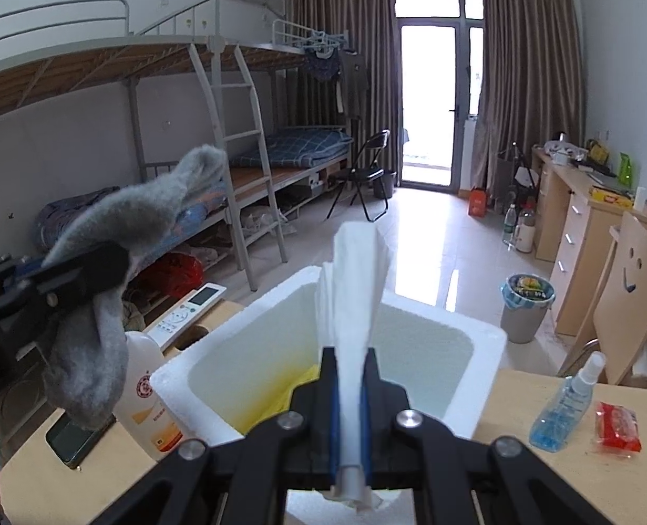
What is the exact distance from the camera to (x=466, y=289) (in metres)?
1.800

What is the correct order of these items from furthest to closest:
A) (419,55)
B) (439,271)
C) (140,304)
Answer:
(419,55) > (439,271) > (140,304)

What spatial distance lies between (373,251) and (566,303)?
64.03 inches

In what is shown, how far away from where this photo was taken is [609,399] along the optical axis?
262 mm

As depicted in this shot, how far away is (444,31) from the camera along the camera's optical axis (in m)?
2.617

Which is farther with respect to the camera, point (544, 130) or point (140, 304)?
point (544, 130)

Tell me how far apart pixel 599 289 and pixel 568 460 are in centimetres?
98.1

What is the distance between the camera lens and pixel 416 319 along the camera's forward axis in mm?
225

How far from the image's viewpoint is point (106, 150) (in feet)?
6.165

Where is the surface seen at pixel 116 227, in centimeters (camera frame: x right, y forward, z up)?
(-8.5, 11.1, 1.5)

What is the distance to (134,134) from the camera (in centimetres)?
204.3

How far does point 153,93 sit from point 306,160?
1492 mm

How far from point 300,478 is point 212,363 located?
154 mm

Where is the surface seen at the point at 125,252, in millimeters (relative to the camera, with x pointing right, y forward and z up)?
(-83, 116, 5)

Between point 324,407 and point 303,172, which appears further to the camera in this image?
point 303,172

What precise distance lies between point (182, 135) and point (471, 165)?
2887 mm

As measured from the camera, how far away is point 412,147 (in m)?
3.417

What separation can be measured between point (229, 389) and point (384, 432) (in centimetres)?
17.2

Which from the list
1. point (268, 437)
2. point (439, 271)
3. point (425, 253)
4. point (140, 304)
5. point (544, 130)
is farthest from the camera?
point (544, 130)

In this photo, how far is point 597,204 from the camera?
39.32 inches

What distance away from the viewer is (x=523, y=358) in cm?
125.7

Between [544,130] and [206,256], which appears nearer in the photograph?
[206,256]

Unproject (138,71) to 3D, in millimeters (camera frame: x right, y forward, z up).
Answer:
(-1323, 1692, 1342)
